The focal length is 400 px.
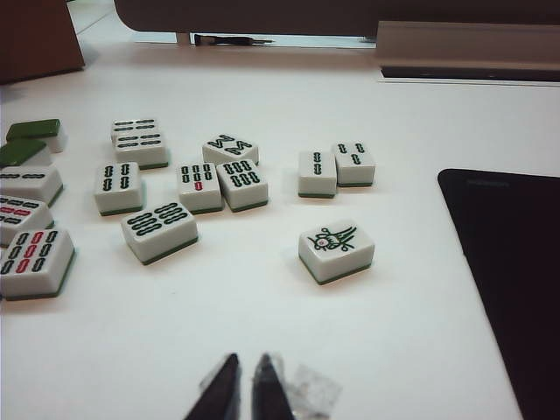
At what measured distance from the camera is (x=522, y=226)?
0.316 metres

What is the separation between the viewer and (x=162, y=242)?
27.6 centimetres

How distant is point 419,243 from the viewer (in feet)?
0.990

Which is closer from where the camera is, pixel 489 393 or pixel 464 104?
pixel 489 393

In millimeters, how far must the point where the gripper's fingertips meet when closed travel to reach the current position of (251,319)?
151

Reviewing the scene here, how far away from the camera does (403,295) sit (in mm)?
261

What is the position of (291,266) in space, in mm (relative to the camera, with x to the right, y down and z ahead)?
(3, 39, 279)

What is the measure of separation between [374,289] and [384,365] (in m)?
0.055

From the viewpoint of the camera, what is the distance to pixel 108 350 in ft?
0.738

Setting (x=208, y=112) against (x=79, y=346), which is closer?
(x=79, y=346)

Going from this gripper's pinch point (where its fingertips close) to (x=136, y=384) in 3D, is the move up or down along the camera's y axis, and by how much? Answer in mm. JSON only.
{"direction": "down", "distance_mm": 53}

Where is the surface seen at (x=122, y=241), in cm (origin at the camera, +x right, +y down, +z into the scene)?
(-12.2, 2.2, 29.6)

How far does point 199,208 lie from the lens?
0.319 meters

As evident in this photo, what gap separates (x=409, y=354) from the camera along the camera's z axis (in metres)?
0.227

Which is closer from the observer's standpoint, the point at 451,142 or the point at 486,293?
the point at 486,293

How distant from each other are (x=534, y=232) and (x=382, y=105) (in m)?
0.255

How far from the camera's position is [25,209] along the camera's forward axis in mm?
288

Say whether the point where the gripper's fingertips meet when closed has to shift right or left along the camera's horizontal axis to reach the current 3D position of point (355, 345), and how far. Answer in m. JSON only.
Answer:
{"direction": "right", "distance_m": 0.049}

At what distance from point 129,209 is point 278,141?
17.4cm

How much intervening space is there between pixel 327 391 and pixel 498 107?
1.468ft

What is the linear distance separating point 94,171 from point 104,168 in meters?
0.044

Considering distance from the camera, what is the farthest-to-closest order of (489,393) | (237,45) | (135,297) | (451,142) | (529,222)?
(237,45)
(451,142)
(529,222)
(135,297)
(489,393)

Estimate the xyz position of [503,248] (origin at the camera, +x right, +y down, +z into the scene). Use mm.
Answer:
(160, 28, 296)

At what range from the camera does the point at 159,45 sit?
0.685 m

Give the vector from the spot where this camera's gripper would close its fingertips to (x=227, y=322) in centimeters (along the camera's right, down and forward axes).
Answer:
(-2.7, 3.0, 14.7)

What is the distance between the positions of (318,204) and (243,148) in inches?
3.52

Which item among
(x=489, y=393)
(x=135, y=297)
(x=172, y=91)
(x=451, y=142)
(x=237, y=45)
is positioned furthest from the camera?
(x=237, y=45)
